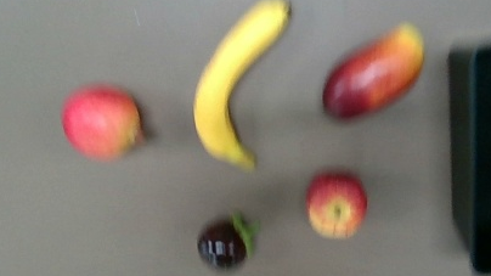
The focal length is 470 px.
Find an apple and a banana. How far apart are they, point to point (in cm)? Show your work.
Apple: at (336, 200), depth ≈ 51.2 cm
Banana: at (260, 27), depth ≈ 48.2 cm
Gap across the image ≈ 19.7 cm
Depth gap = 51.2 − 48.2 = 3.0 cm
Straight-line distance = √(gap across the image² + depth gap²) = √(19.7² + 3.0²) = 19.9 cm
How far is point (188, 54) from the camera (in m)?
0.525
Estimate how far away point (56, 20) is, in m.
0.517
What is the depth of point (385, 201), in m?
0.570
